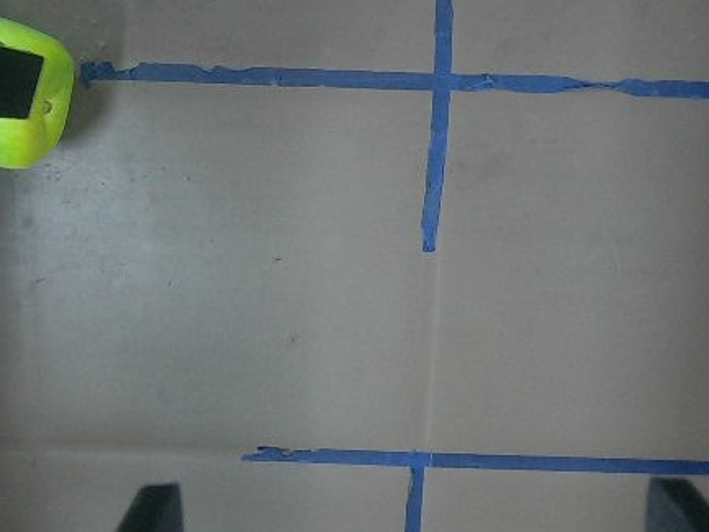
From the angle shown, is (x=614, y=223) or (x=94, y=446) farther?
(x=94, y=446)

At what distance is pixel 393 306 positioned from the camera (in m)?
0.467

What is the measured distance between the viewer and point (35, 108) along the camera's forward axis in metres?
0.378

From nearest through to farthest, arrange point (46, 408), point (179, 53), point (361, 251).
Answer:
point (179, 53) → point (361, 251) → point (46, 408)

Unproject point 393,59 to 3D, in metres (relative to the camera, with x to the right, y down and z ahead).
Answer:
(0.022, -0.118, 0.427)

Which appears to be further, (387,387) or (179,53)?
(387,387)

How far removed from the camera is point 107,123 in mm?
439

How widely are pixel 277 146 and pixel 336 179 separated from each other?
0.130 ft

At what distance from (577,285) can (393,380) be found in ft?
0.418

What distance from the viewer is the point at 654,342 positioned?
1.546 ft

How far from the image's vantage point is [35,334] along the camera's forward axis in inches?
18.68

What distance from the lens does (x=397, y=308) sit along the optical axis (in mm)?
467

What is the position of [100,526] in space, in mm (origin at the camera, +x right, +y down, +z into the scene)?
(-167, 171, 510)

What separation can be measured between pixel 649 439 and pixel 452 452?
12.5cm

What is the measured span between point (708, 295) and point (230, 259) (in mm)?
292

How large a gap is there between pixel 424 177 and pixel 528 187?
6.1 centimetres

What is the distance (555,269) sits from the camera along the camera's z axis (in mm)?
459

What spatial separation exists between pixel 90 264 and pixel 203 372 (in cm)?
9.6

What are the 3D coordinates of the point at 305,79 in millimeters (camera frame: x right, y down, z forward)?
(-28, -108, 430)

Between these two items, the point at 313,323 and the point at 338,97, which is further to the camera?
the point at 313,323

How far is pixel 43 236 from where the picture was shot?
1.501 feet

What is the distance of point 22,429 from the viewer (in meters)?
0.492

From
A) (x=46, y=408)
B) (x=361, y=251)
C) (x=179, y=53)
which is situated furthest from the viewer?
(x=46, y=408)
